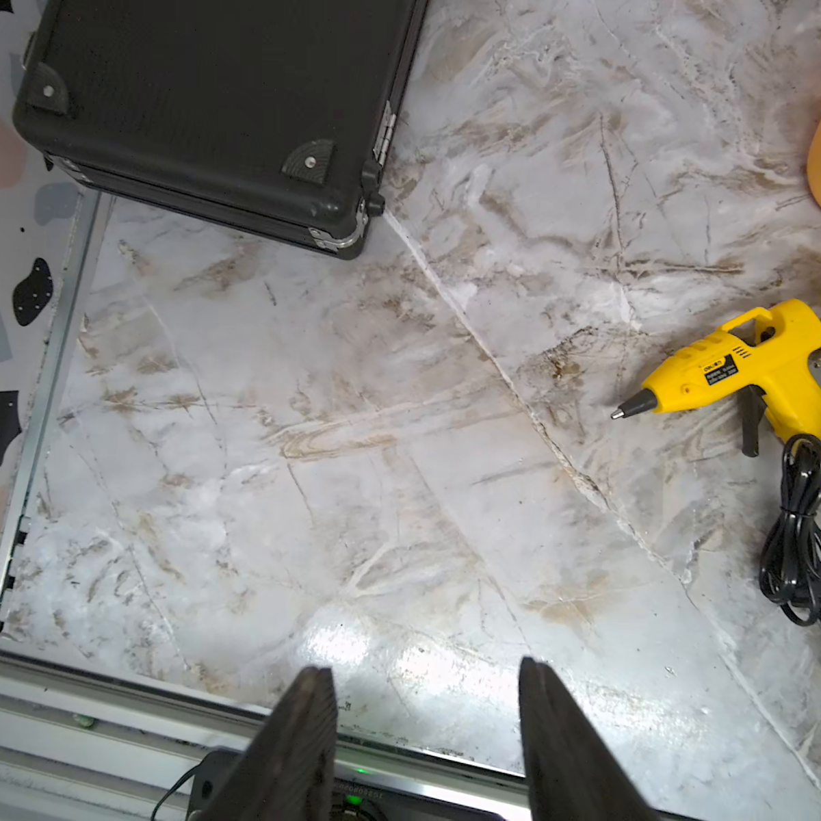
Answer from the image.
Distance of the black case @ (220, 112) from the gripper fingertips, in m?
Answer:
0.300 metres
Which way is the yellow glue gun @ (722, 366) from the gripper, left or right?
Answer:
Right
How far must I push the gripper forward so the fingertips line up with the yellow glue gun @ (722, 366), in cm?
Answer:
20.1 centimetres
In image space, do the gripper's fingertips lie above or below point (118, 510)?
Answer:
Below
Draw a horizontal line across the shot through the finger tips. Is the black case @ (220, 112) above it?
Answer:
Yes
